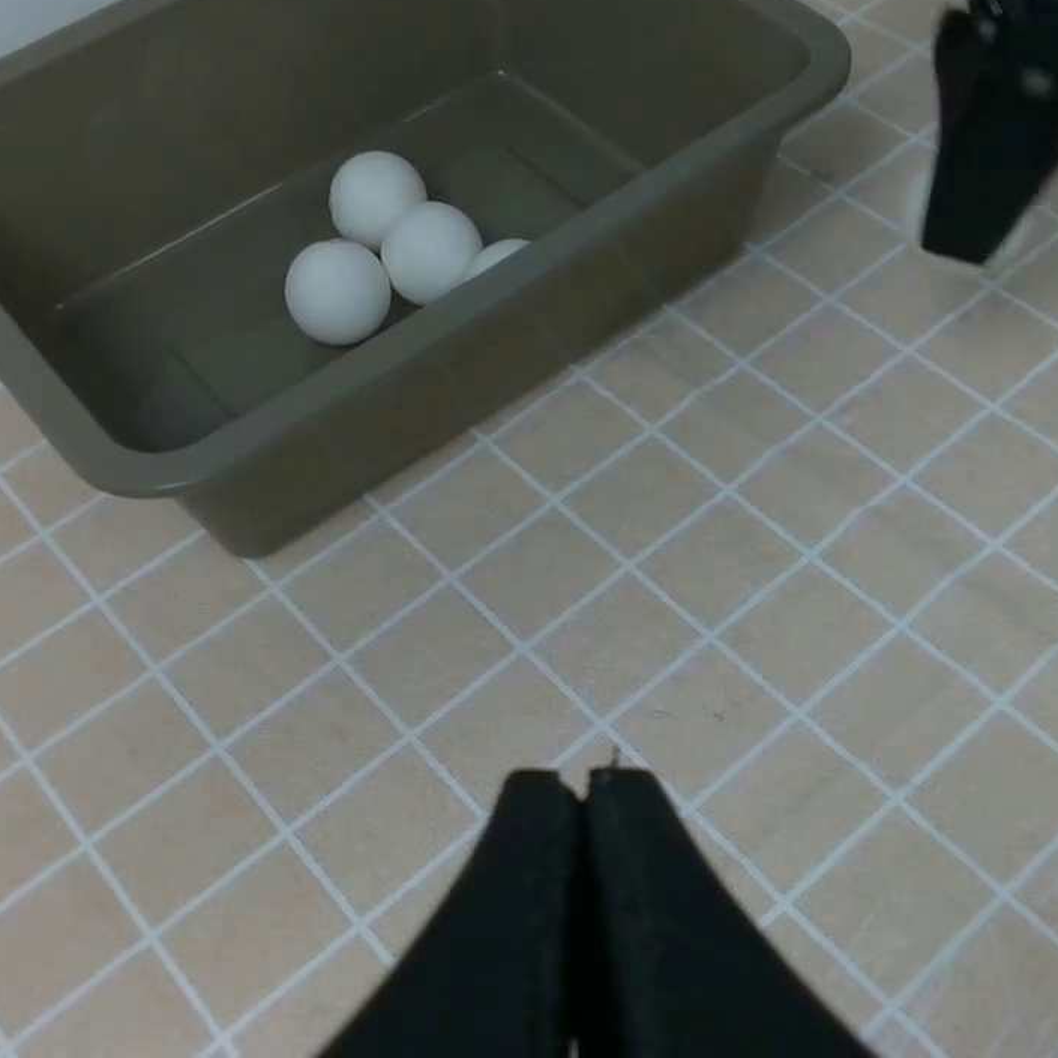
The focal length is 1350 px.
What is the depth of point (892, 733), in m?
0.419
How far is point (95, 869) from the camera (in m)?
0.413
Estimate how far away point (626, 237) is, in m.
0.465
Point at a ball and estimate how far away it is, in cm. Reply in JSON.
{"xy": [336, 275], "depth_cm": 50.3}
